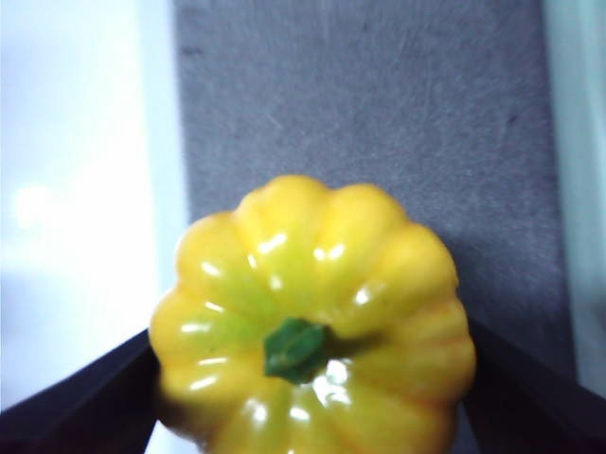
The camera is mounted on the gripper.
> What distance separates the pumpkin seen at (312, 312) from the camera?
Approximately 9.1 cm.
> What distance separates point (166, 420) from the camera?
Approximately 9.1 cm.
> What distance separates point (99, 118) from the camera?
Approximately 20.2 cm.
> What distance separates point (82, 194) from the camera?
Approximately 20.1 cm.
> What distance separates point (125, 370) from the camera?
Approximately 9.3 cm.
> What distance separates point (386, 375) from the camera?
Approximately 8.8 cm.
